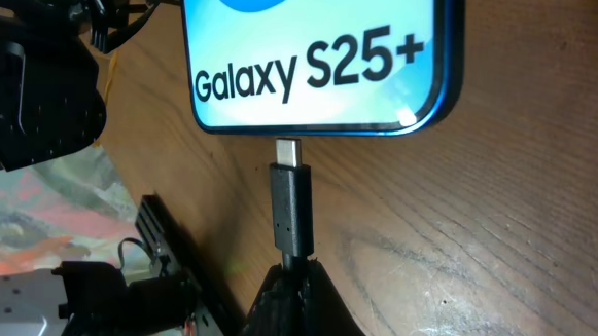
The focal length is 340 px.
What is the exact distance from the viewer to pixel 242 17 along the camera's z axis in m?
0.075

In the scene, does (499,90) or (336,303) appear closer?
(336,303)

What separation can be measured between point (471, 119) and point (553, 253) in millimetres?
91

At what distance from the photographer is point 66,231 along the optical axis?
858 mm

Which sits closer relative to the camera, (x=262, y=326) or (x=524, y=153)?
(x=262, y=326)

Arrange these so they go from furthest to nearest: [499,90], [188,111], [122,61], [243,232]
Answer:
[122,61] > [188,111] > [243,232] > [499,90]

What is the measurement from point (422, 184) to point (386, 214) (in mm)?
36

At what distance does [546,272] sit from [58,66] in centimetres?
29.2

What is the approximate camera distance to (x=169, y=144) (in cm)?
52.0

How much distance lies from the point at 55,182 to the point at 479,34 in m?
0.919

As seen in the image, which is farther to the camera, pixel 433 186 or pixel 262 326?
pixel 433 186

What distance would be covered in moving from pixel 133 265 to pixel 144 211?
88mm

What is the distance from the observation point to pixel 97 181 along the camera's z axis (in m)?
0.851

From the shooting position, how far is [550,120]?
0.639 ft

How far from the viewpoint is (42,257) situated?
0.838m

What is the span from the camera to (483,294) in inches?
8.32

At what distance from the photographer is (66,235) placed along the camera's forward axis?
86.1 centimetres

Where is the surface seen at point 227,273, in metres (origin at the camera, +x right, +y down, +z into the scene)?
(-0.085, 0.127, 0.396)

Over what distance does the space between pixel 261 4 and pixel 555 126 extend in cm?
19.7

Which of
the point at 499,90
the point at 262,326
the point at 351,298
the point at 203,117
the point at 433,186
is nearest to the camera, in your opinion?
the point at 262,326

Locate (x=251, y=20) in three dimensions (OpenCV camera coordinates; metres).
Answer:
(-0.010, -0.033, 0.073)

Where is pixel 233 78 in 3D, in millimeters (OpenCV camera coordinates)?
(-16, -22, 81)

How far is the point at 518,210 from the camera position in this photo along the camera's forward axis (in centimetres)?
20.2
